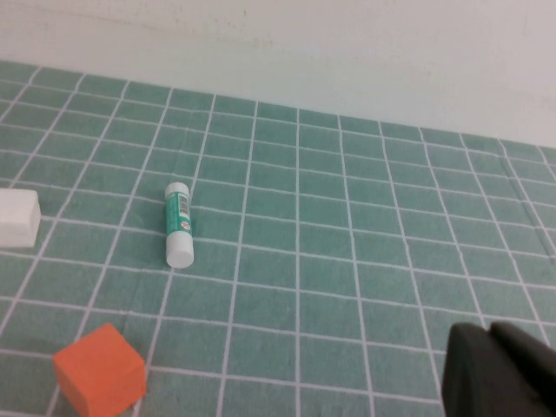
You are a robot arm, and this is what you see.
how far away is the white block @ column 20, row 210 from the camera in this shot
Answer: 390 millimetres.
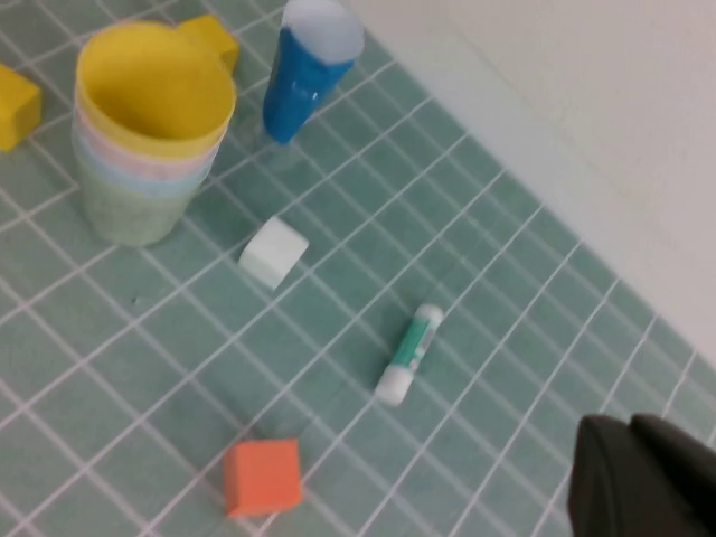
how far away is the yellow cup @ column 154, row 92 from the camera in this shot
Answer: 400 millimetres.
